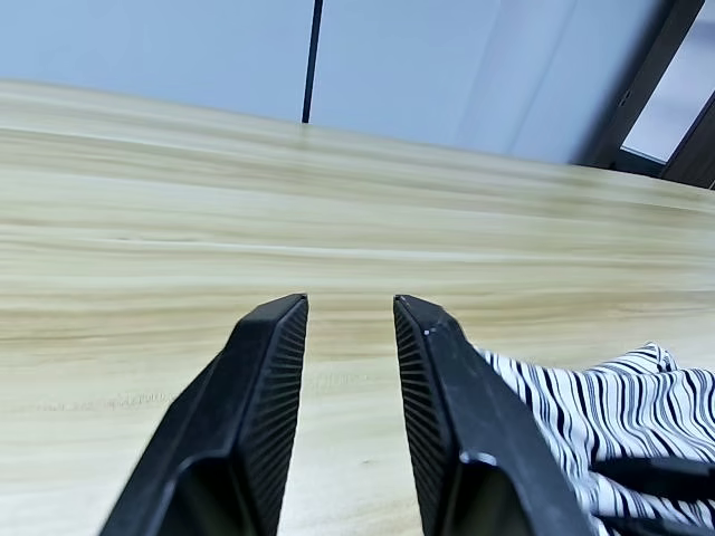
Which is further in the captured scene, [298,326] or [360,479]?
[360,479]

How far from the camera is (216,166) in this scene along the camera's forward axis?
0.436m

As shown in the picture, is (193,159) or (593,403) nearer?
(593,403)

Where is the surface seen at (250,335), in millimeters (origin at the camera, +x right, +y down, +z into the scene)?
(-22, 10, 69)

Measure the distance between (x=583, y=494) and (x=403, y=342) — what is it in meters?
0.181

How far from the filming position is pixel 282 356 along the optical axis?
2.75 inches

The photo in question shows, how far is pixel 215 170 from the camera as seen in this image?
1.410 ft

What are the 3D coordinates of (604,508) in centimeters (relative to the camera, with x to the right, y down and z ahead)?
(13.2, 11.9, 18.0)

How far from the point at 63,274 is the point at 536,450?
30.4 cm

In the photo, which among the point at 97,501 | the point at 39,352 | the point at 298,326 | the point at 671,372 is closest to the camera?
the point at 298,326

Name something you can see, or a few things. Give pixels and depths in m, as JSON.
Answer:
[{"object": "T-shirt", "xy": [603, 413], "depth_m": 0.225}]

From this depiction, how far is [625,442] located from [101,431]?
0.297 meters

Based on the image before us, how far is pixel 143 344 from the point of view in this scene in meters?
0.208

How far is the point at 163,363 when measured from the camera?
0.201 m

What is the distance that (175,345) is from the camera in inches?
8.37

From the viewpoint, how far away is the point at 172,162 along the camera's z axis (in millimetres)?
420

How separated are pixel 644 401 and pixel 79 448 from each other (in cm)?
33.8

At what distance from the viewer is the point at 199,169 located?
1.386ft
